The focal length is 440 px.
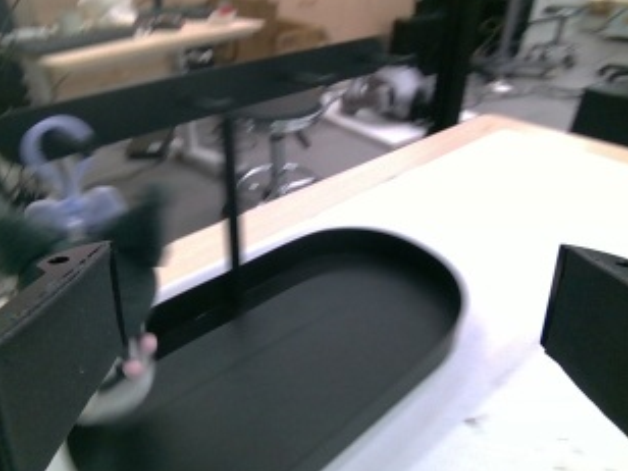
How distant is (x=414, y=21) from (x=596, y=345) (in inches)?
128.03

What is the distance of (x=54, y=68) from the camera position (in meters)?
1.101

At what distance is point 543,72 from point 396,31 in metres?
1.265

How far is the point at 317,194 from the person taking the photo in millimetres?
559

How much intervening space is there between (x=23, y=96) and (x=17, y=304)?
8.837 feet

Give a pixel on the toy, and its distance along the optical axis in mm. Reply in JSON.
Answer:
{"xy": [74, 231], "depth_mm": 212}

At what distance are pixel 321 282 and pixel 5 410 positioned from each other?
33.7 centimetres

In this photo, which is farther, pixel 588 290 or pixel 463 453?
pixel 463 453

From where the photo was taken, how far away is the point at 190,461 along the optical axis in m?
0.250

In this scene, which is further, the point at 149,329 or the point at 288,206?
the point at 288,206

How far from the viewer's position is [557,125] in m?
2.571

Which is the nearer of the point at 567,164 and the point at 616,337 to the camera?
the point at 616,337

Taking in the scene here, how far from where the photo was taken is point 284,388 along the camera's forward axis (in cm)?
29.5

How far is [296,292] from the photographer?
0.375 meters

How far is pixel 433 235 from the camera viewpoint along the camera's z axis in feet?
1.495

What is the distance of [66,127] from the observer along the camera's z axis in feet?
0.624

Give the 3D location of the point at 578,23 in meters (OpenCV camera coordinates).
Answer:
(2.571, -2.074, 4.456)

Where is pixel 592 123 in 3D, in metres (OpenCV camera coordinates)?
(1.174, -0.475, 1.935)
